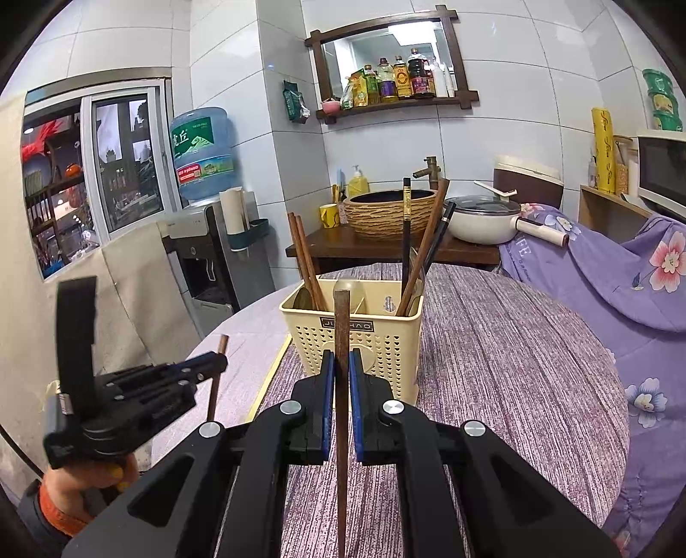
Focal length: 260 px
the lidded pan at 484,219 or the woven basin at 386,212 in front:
lidded pan
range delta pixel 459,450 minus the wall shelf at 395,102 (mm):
-844
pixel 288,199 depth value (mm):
1027
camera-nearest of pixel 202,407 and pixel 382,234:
pixel 202,407
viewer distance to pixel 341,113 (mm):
1035
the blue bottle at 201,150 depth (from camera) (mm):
804
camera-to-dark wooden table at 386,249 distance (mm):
855
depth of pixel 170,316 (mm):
1037
